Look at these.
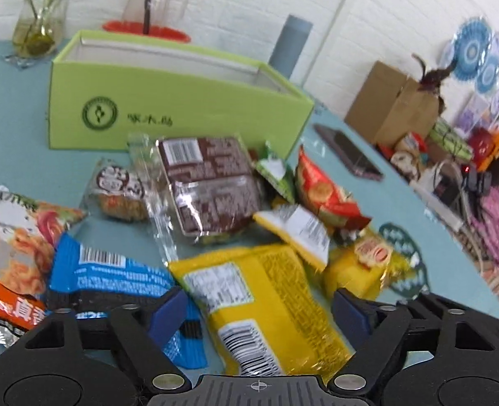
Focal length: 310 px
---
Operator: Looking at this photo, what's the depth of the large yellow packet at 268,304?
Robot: The depth is 177 millimetres.
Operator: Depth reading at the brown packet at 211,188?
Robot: Close to 238 millimetres.
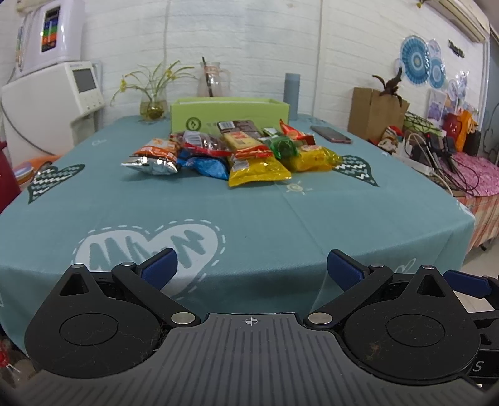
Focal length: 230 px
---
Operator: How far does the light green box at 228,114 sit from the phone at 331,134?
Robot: Just about 316 millimetres.
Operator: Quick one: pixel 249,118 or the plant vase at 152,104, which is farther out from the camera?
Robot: The plant vase at 152,104, I'd say.
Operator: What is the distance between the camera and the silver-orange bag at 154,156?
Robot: About 332 millimetres.
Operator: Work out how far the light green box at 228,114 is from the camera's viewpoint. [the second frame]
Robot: The depth is 512 millimetres.
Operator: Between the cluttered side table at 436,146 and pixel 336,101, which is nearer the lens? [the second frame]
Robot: Looks like the cluttered side table at 436,146.
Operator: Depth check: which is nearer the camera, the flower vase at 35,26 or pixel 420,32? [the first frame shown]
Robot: The flower vase at 35,26, I think.
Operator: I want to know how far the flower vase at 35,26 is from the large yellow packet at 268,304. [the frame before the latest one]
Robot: It's about 612 millimetres.
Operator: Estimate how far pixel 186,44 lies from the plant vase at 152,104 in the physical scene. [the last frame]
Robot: They're about 301 millimetres apart.
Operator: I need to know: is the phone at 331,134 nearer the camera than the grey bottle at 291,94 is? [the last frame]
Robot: yes
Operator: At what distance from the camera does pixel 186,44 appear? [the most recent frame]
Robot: Its depth is about 783 millimetres.
